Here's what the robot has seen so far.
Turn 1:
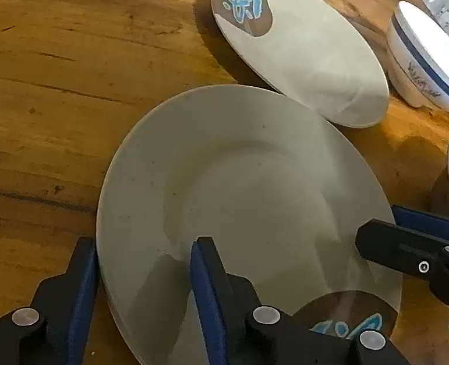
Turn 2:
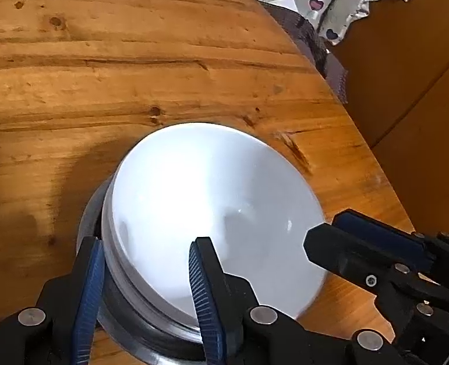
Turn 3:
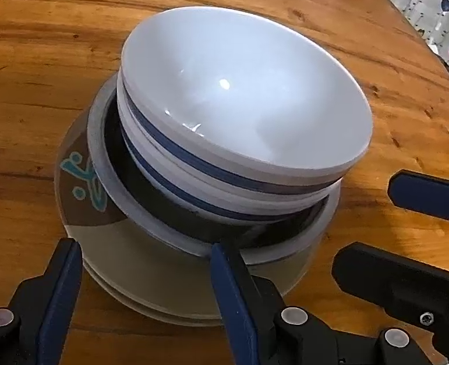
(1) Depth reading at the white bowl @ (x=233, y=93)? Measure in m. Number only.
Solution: 0.186
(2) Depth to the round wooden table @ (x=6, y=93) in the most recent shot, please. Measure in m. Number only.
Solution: 0.214
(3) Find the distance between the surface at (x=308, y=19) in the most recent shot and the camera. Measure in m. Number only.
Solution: 0.419
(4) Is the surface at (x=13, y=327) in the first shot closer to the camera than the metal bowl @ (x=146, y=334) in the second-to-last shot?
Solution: yes
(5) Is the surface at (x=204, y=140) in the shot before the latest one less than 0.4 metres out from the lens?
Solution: yes
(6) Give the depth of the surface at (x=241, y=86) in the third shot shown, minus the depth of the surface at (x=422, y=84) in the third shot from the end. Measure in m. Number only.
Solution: -0.067
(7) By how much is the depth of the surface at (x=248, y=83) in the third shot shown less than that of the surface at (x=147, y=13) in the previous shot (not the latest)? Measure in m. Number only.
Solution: 0.174
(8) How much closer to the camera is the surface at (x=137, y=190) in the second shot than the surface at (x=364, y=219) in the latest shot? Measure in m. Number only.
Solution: 0.108
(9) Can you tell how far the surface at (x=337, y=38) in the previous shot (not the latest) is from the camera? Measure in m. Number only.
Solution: 0.976
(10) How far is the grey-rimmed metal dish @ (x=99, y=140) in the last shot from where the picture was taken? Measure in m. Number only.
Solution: 0.142
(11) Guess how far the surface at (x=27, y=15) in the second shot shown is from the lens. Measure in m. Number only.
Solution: 0.278
